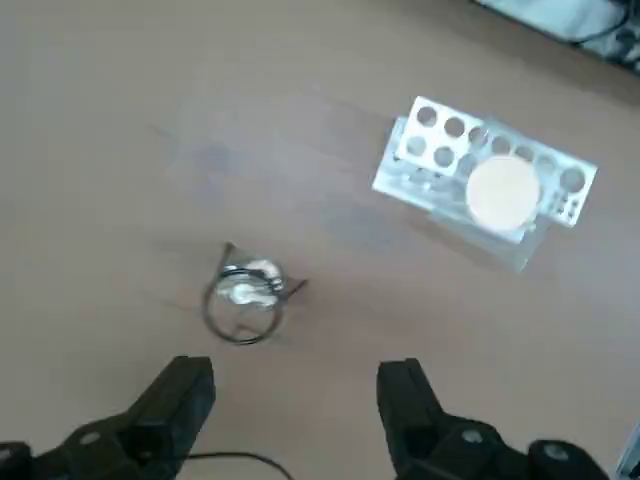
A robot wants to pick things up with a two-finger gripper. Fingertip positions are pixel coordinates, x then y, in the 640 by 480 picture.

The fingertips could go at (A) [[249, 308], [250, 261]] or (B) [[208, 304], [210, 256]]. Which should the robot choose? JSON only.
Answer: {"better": "A", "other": "misses"}

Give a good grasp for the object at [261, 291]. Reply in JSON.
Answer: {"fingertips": [[247, 309], [251, 260]]}

